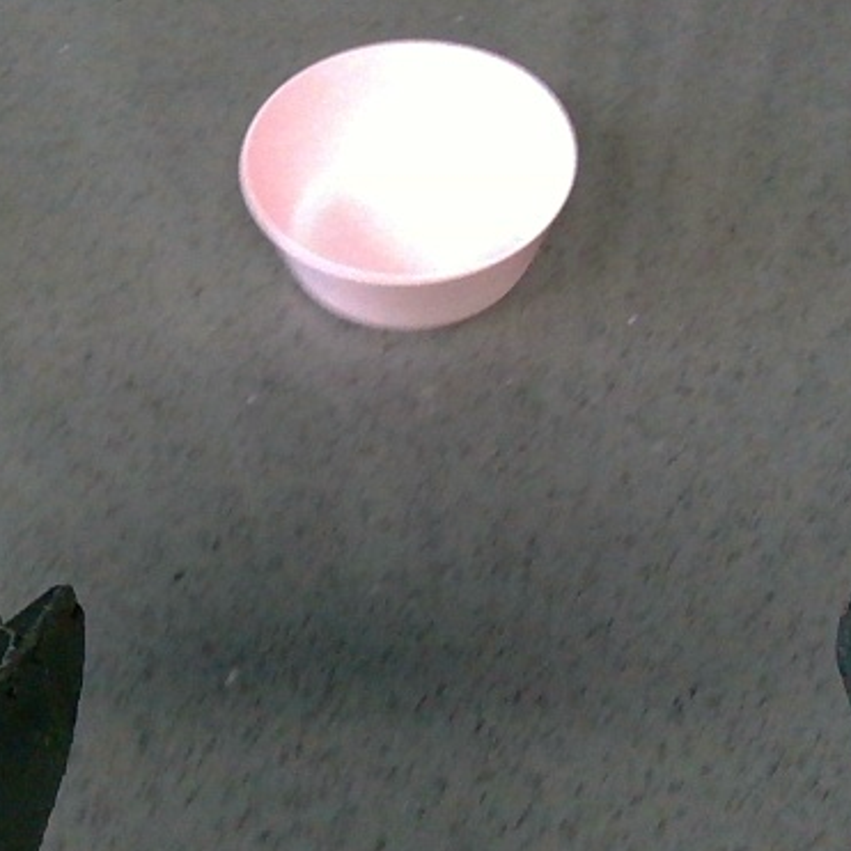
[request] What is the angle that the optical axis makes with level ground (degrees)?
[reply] About 57 degrees
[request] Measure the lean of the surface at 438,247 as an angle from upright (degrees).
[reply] About 87 degrees
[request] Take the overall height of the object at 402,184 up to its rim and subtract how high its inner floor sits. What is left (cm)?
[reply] About 4.8 cm
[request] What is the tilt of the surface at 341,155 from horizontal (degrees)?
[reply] About 59 degrees
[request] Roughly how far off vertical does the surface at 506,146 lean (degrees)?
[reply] About 24 degrees
